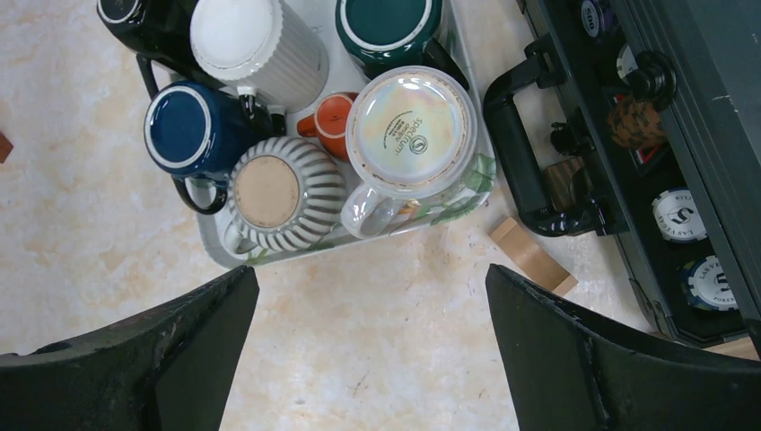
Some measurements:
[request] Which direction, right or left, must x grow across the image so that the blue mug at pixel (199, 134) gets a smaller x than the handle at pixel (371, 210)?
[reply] right
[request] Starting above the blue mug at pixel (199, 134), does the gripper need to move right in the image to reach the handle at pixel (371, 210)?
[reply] yes
